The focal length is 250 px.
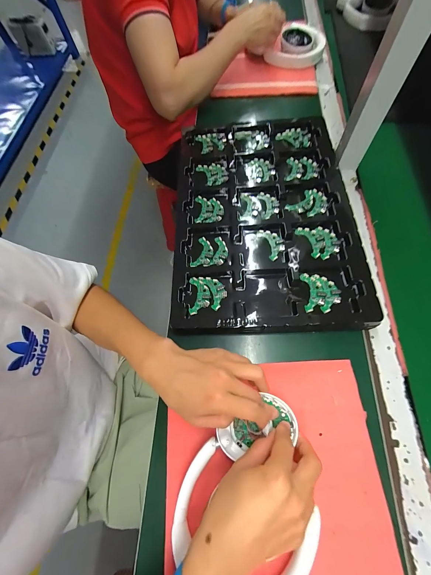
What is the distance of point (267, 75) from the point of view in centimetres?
61.7

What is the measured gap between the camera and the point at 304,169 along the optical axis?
1.579 ft

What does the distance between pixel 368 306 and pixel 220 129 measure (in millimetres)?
462

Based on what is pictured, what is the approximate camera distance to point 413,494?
0.942ft

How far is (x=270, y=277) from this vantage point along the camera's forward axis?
39.7 cm

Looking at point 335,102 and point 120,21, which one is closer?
point 120,21

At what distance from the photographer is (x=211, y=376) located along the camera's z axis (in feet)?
0.883

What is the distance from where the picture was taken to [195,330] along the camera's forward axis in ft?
1.208

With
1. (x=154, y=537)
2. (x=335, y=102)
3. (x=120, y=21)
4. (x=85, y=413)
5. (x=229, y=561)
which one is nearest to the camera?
(x=229, y=561)

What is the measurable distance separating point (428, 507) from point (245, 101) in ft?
2.712

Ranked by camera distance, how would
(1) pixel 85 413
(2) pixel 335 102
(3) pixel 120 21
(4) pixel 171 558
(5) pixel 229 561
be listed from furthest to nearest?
(2) pixel 335 102 > (3) pixel 120 21 > (1) pixel 85 413 > (4) pixel 171 558 > (5) pixel 229 561

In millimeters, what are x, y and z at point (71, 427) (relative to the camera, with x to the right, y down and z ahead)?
(-206, 200, 351)

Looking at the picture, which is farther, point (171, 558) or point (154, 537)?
point (154, 537)

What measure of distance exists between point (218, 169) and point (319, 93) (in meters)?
0.358

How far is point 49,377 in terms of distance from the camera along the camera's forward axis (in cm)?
31.1

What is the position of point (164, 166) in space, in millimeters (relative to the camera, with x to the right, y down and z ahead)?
(-174, -413, 839)

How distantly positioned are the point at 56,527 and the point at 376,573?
0.363 m

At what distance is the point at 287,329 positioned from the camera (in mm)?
361

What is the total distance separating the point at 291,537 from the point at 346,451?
12.6 cm

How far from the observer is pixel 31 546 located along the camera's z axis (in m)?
0.263

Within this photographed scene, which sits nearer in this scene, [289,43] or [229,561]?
[229,561]

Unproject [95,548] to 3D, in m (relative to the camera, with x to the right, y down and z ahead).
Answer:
(-0.283, 0.617, 0.581)

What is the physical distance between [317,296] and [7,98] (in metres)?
2.583
